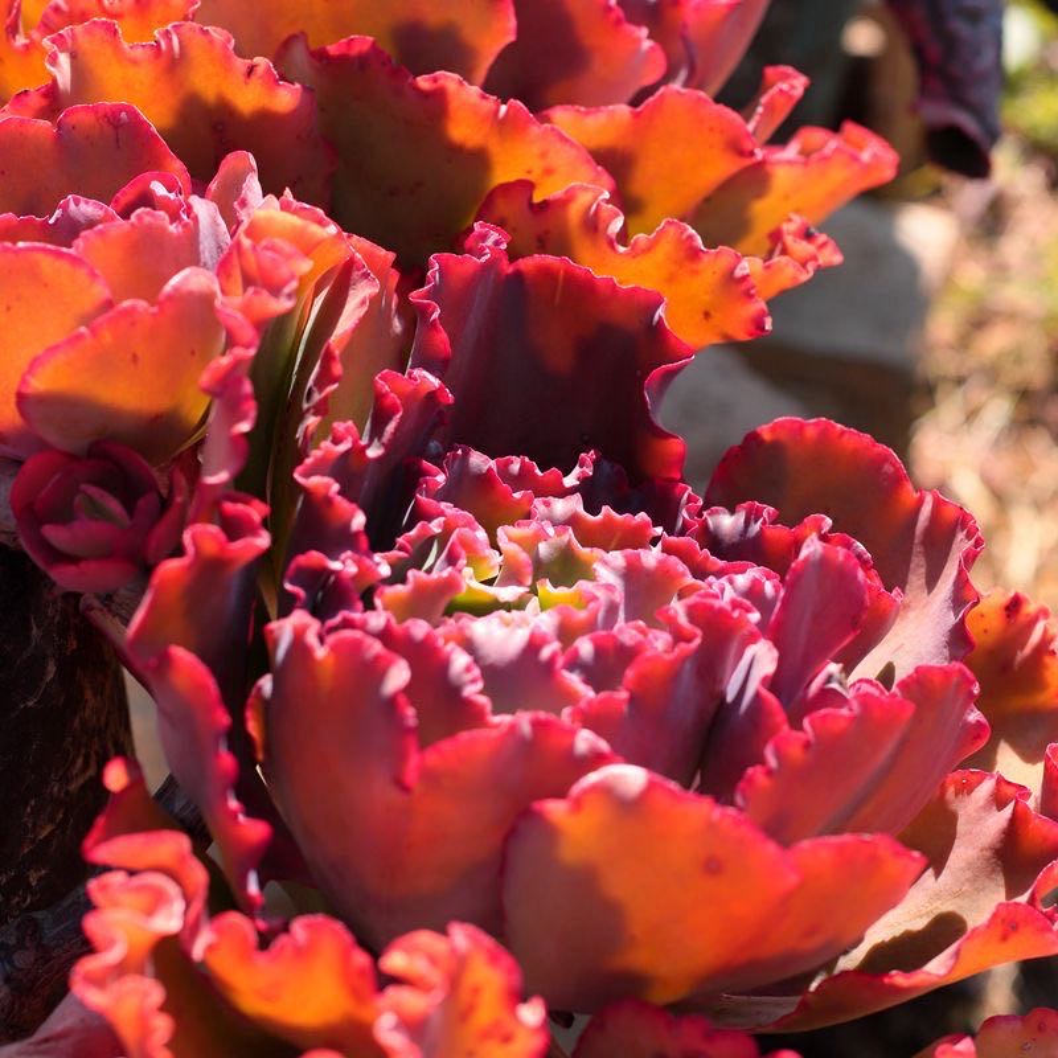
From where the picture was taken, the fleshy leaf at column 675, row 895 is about 24.3 inches away.
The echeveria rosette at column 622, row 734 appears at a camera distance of 25.3 inches.
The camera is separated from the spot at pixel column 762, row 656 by 26.0 inches.
